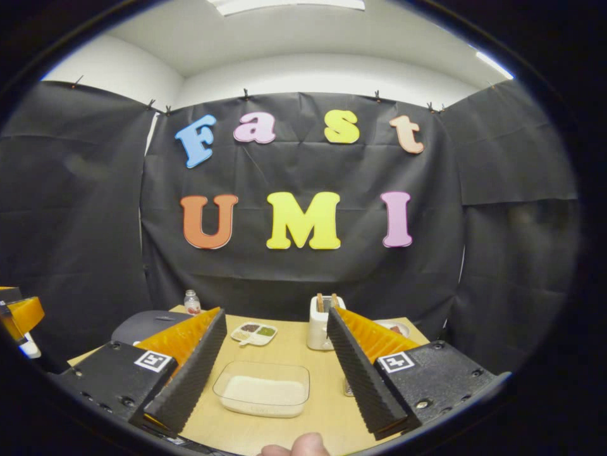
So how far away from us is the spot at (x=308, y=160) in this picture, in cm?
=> 102.9
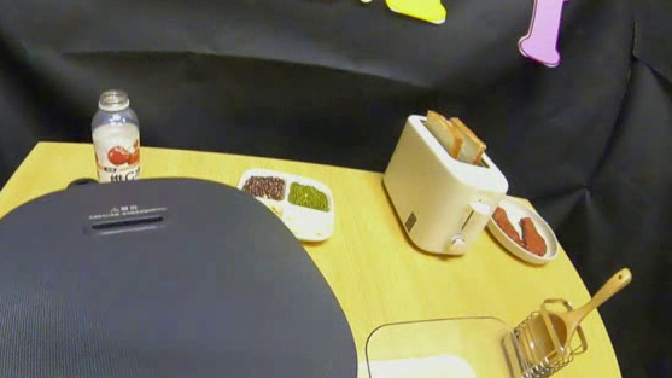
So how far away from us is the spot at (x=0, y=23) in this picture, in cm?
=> 42.9
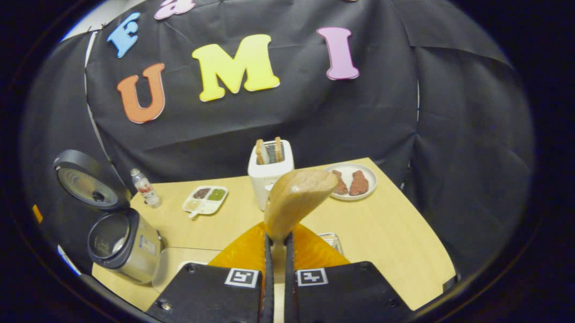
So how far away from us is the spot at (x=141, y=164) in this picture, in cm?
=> 68.9
